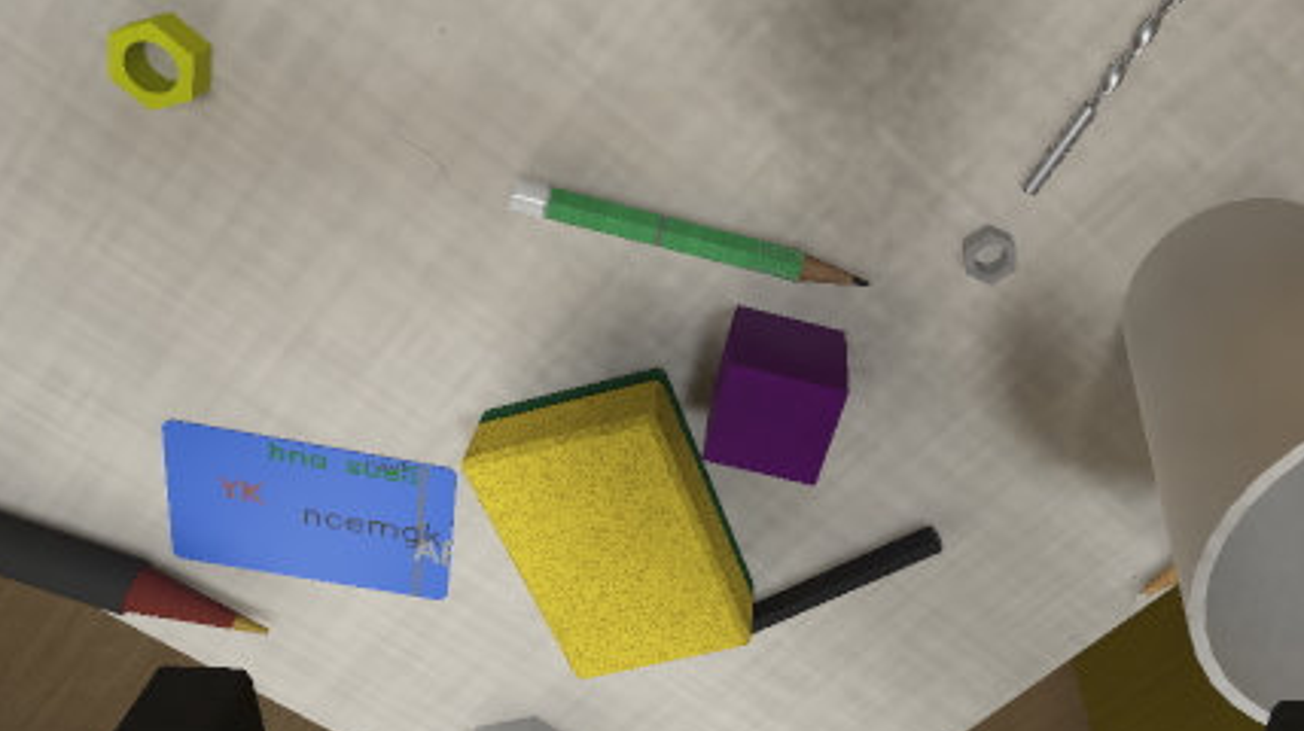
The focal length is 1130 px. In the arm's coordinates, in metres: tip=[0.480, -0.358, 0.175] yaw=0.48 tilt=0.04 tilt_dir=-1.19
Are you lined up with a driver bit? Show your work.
Driver bit: at (845, 577)
Spot straight below the gripper: (791, 57)
Offset right in the picture ≈ 0.022 m
Offset up in the picture ≈ -0.160 m
Picture right, in the arm's axes = (cos(yaw), sin(yaw)) = (cos(0.48), sin(0.48)) = (0.887, 0.462)
Picture up, in the arm's axes = (-sin(yaw), cos(yaw)) = (-0.462, 0.887)
Move = offset right * picture right + offset up * picture up = 0.022 * (0.887, 0.462) + (-0.160) * (-0.462, 0.887) = (0.093, -0.132) m
Goal = tip + move = (0.480, -0.358) + (0.093, -0.132) = (0.573, -0.490) m
Distance to move = sqrt(0.093^2 + (-0.132)^2) = 0.161 m
Lined up (within 0.02 m)? 0.161 >= 0.02, so no
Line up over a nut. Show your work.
Nut: at (1000, 263)
Spot straight below the gripper: (791, 57)
Offset right in the picture ≈ 0.057 m
Offset up in the picture ≈ -0.052 m
Picture right, in the arm's axes = (cos(yaw), sin(yaw)) = (cos(0.48), sin(0.48)) = (0.887, 0.462)
Picture up, in the arm's axes = (-sin(yaw), cos(yaw)) = (-0.462, 0.887)
Move = offset right * picture right + offset up * picture up = 0.057 * (0.887, 0.462) + (-0.052) * (-0.462, 0.887) = (0.075, -0.020) m
Goal = tip + move = (0.480, -0.358) + (0.075, -0.020) = (0.555, -0.378) m
Distance to move = sqrt(0.075^2 + (-0.020)^2) = 0.078 m
Already lined up (within 0.02 m)? 0.078 >= 0.02, so no
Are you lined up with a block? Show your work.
Block: at (778, 397)
Spot straight below the gripper: (791, 57)
Offset right in the picture ≈ 0.000 m
Offset up in the picture ≈ -0.079 m
Picture right, in the arm's axes = (cos(yaw), sin(yaw)) = (cos(0.48), sin(0.48)) = (0.887, 0.462)
Picture up, in the arm's axes = (-sin(yaw), cos(yaw)) = (-0.462, 0.887)
Move = offset right * picture right + offset up * picture up = 0.000 * (0.887, 0.462) + (-0.079) * (-0.462, 0.887) = (0.036, -0.070) m
Goal = tip + move = (0.480, -0.358) + (0.036, -0.070) = (0.516, -0.428) m
Distance to move = sqrt(0.036^2 + (-0.070)^2) = 0.079 m
Lined up (within 0.02 m)? 0.079 >= 0.02, so no
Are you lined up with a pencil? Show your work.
Pencil: at (671, 233)
Spot straight below the gripper: (791, 57)
Offset right in the picture ≈ -0.030 m
Offset up in the picture ≈ -0.044 m
Picture right, in the arm's axes = (cos(yaw), sin(yaw)) = (cos(0.48), sin(0.48)) = (0.887, 0.462)
Picture up, in the arm's axes = (-sin(yaw), cos(yaw)) = (-0.462, 0.887)
Move = offset right * picture right + offset up * picture up = -0.030 * (0.887, 0.462) + (-0.044) * (-0.462, 0.887) = (-0.006, -0.053) m
Goal = tip + move = (0.480, -0.358) + (-0.006, -0.053) = (0.474, -0.411) m
Distance to move = sqrt((-0.006)^2 + (-0.053)^2) = 0.053 m
Lined up (within 0.02 m)? 0.053 >= 0.02, so no
